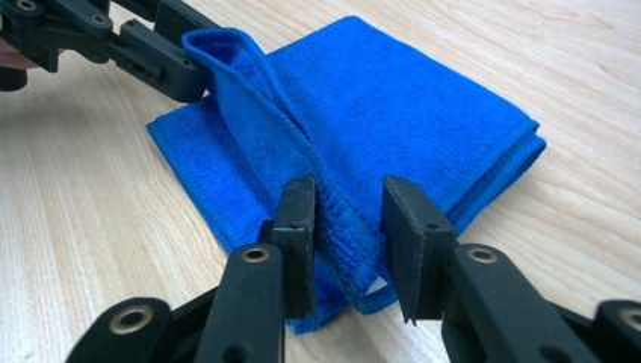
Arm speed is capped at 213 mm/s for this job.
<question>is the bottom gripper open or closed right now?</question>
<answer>It's open, with a visible gap between the jaws.</answer>
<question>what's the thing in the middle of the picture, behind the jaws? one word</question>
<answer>Cloth</answer>
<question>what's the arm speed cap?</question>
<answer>213 mm/s</answer>
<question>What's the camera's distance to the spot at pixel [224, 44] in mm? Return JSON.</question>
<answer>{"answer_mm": 163}</answer>
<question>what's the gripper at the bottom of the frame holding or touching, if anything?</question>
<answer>It has the raised edge of a blue cloth between its jaws.</answer>
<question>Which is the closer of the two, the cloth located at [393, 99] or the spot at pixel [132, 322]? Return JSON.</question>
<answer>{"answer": "spot at pixel [132, 322]"}</answer>
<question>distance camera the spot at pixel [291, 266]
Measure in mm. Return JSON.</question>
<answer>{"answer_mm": 71}</answer>
